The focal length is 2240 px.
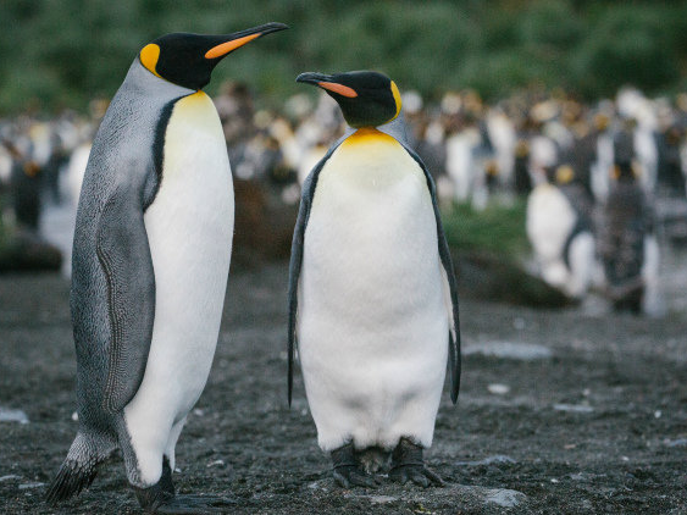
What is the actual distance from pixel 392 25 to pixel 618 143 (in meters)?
45.6

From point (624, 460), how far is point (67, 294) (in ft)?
35.1

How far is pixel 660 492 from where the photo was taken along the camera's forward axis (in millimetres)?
7592

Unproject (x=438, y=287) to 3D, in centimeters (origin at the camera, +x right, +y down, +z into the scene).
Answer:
(33, 10, 770)

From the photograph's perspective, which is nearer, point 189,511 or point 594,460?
point 189,511

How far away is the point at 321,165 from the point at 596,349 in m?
6.29

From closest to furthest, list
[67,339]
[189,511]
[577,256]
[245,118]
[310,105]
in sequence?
[189,511] → [67,339] → [577,256] → [245,118] → [310,105]

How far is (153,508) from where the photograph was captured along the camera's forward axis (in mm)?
6800

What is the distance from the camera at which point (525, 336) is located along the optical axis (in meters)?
14.8

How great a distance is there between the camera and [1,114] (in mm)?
71629

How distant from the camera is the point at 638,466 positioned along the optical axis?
8.32 m

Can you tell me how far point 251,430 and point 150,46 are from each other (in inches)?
121

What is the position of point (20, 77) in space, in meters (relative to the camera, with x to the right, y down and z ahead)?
(-11.21, -6.24, 77.70)

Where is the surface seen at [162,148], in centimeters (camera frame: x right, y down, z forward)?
(-55, -33, 683)

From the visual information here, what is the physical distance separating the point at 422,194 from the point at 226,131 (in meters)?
26.2

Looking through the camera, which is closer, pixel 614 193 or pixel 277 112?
pixel 614 193

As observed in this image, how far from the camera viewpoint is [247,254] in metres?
20.2

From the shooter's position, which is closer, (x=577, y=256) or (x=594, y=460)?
(x=594, y=460)

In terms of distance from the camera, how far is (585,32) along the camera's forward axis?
76.2 meters

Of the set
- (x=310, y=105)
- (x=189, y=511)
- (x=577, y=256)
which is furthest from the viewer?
(x=310, y=105)

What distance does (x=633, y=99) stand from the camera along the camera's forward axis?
62498 mm

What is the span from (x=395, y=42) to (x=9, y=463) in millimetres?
69541

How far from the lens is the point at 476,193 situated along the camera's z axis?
40.0m
